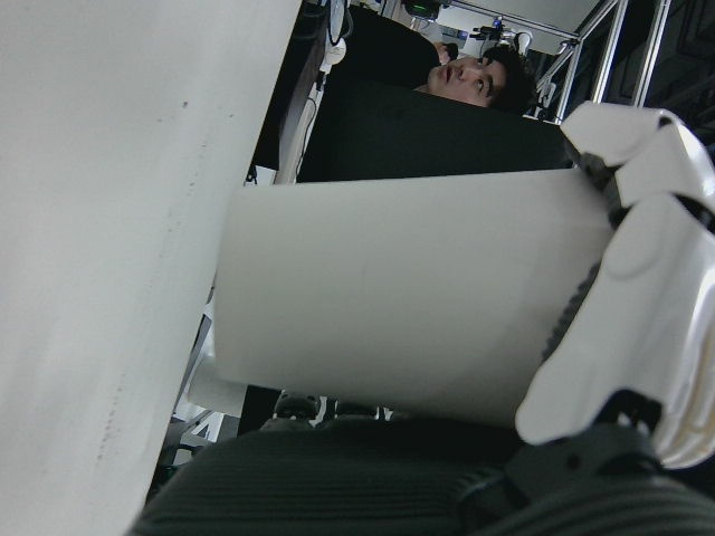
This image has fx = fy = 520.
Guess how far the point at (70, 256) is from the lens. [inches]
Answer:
9.8 in
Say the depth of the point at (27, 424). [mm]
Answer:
253 mm
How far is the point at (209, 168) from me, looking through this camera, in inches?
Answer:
15.6 in
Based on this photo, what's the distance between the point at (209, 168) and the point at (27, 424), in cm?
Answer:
21.6 cm
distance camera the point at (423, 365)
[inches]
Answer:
4.9 in
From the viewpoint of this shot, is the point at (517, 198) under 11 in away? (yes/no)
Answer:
yes
